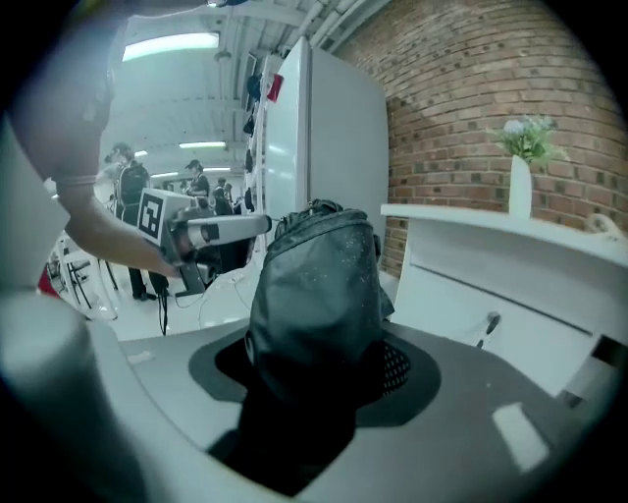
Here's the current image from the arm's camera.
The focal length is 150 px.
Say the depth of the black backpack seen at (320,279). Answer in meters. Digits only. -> 0.079
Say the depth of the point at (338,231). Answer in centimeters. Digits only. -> 8.4
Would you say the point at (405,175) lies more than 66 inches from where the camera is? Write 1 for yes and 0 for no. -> 0
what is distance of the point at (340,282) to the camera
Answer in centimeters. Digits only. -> 7.7
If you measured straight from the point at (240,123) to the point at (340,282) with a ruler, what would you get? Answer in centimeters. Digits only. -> 422.5
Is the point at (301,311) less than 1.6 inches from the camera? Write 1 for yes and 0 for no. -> 0
